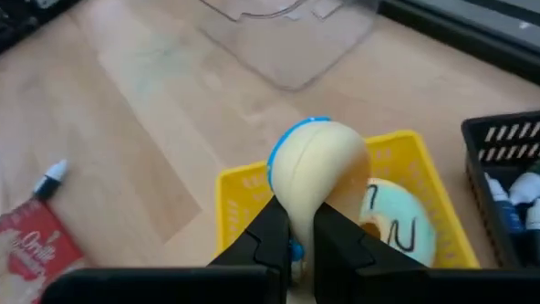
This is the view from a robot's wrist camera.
The distance from point [72, 28] to the blue-iced donut seen at [316, 168] is 62 centimeters.
The distance from point [384, 158] to point [458, 68] is 15 centimeters.
The distance from point [519, 68] to point [446, 136] is 9 centimeters.
The distance from point [533, 250] to point [57, 254] is 39 centimeters.
Between point [533, 250] and the blue-iced donut seen at [316, 168], the one lying at greater depth is point [533, 250].
The depth of point [57, 254] is 28 centimeters.
Of point [519, 68] and point [384, 158], the more distant from the viewpoint is point [519, 68].
